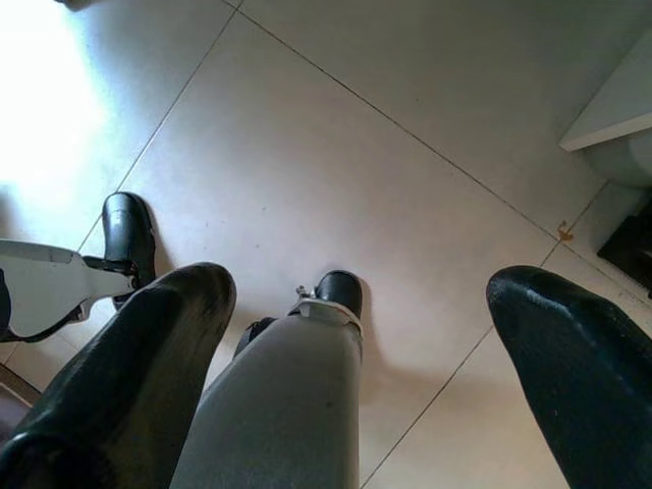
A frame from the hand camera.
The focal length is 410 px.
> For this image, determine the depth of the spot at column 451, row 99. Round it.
About 56 centimeters.
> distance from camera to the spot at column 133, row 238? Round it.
About 59 centimeters.
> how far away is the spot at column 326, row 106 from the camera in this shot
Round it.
About 57 centimeters.
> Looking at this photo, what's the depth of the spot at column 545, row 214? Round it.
About 57 centimeters.
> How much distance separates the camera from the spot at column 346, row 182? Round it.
About 58 centimeters.
